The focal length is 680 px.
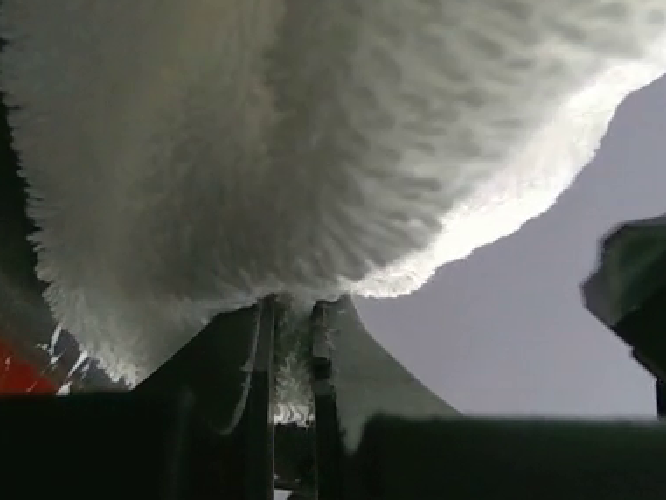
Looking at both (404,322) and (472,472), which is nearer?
(472,472)

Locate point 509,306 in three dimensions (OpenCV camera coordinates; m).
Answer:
(0.198, 0.063, 0.781)

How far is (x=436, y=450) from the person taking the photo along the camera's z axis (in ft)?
0.140

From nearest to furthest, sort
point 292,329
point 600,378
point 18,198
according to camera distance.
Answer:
point 18,198, point 292,329, point 600,378

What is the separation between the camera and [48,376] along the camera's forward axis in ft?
0.479

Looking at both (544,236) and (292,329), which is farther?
(544,236)

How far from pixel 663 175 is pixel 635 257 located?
51.5 centimetres

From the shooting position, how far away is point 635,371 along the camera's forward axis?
2.495 feet

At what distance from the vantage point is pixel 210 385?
8.3 centimetres

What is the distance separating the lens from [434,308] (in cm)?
80.1

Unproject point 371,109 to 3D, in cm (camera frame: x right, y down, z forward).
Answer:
(0.6, -2.1, 10.2)

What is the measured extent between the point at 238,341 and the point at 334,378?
2.0cm

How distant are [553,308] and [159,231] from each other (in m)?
0.710

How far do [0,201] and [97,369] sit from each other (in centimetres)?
9.4

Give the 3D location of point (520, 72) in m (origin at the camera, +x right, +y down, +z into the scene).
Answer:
(0.027, -0.026, 0.098)

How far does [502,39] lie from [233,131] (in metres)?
0.043

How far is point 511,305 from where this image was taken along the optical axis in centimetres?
78.1

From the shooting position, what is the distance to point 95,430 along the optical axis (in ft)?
0.117

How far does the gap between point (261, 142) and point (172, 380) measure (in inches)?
1.66

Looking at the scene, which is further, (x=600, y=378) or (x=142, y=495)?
(x=600, y=378)

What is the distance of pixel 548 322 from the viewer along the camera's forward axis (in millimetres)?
772

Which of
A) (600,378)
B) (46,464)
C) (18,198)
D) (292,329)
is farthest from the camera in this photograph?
(600,378)

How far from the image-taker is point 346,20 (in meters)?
0.094
